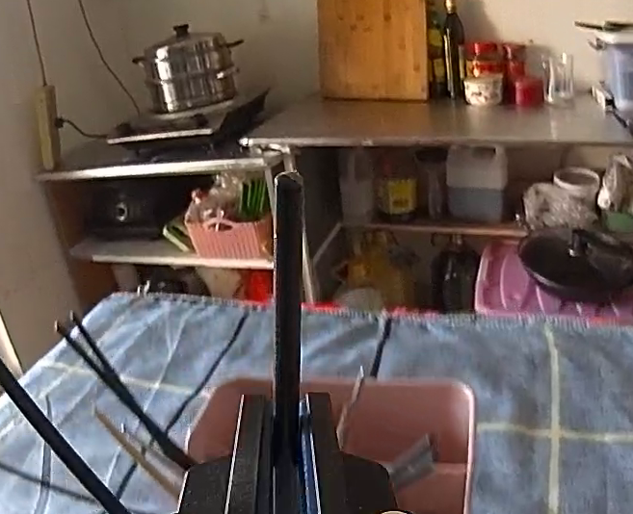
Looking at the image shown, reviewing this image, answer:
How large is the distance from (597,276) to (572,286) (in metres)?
0.074

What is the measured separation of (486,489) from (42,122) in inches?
59.39

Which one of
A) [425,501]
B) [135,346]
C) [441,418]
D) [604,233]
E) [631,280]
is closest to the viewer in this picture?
[425,501]

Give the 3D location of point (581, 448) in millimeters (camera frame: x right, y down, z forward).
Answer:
(213, 151, 422)

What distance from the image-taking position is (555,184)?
4.849ft

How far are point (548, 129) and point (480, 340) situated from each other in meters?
0.788

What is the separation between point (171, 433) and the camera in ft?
1.650

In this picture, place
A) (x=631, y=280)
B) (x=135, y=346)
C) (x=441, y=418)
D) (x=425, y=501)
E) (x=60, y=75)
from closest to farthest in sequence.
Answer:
(x=425, y=501)
(x=441, y=418)
(x=135, y=346)
(x=631, y=280)
(x=60, y=75)

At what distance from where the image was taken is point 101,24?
5.585 ft

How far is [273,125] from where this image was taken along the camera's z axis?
1.425 meters

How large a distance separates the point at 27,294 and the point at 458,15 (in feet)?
4.695

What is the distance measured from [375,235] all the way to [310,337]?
114.3 centimetres

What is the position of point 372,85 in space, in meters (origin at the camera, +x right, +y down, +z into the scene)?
(0.156, -0.469, 1.571)

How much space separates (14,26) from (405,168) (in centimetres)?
115.3

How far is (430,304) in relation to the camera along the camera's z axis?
1781 mm

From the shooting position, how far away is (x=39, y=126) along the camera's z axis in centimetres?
151.3

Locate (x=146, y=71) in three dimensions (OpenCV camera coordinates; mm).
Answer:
(-449, -499, 1490)

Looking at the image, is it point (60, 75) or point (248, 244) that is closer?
point (248, 244)

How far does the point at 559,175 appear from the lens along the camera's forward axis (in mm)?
1522

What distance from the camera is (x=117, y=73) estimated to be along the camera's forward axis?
178.4 cm

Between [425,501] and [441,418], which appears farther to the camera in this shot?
[441,418]

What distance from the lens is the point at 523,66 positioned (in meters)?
1.458
